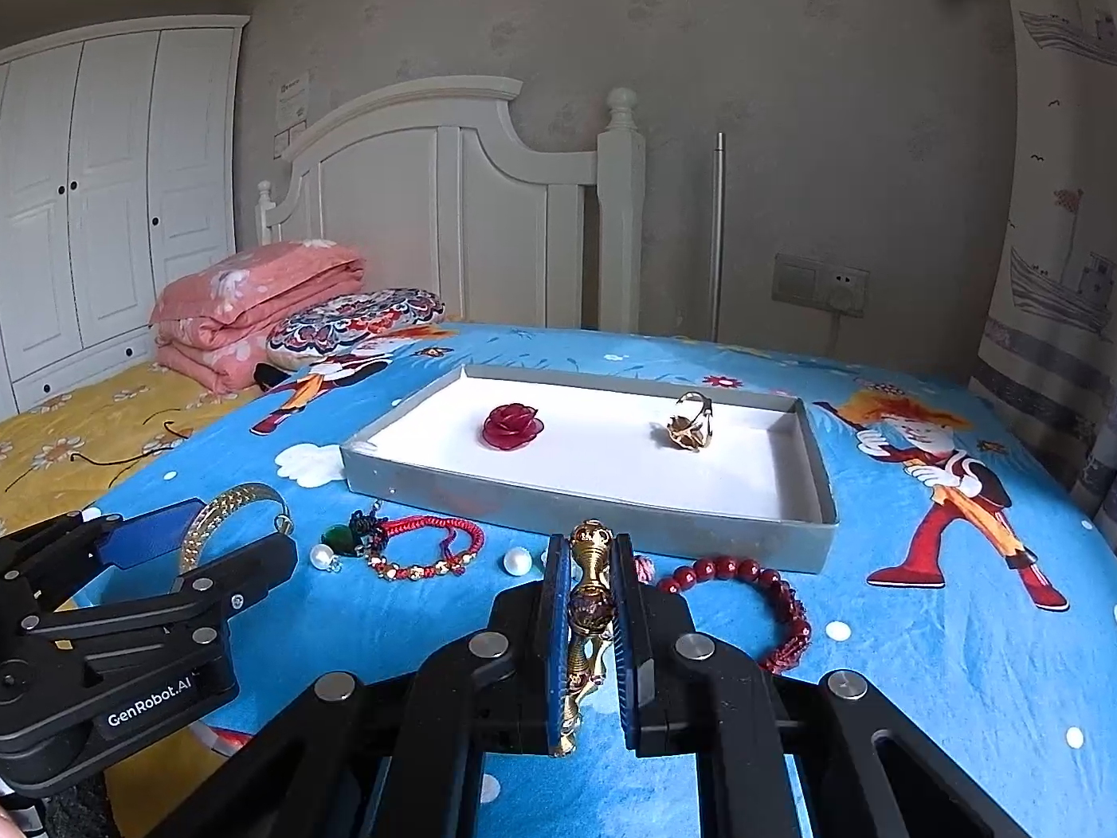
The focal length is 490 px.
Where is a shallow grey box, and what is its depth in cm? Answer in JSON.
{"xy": [795, 542], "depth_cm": 22.3}
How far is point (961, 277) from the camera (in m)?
0.652
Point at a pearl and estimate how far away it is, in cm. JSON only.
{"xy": [516, 560], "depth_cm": 23.4}
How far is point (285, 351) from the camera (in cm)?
77.3
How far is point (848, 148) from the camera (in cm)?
67.1
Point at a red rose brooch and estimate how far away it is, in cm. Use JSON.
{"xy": [511, 427], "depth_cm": 34.6}
